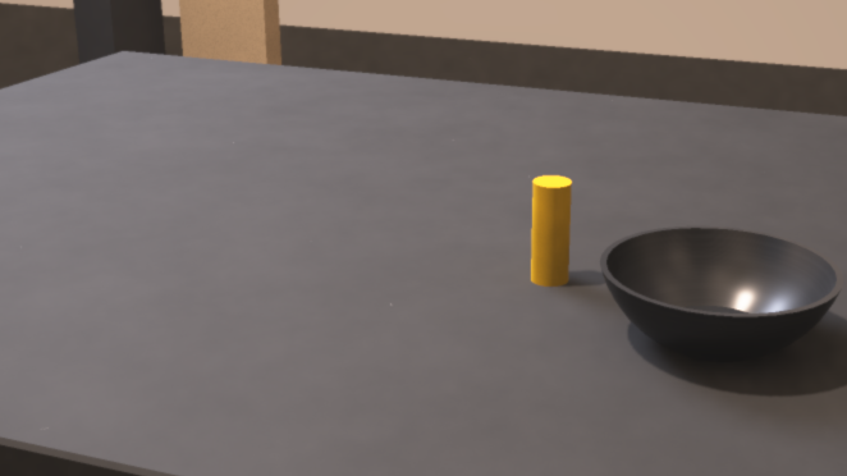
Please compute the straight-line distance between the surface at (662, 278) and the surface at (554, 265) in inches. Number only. 2.2
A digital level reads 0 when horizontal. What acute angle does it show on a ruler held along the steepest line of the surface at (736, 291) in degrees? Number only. 44
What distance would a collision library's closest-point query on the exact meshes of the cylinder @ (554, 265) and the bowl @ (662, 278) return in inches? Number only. 1.4
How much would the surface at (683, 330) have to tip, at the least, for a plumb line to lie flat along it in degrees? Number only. 28
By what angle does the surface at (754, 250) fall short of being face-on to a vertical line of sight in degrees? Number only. 66
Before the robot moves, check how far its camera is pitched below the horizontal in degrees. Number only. 21
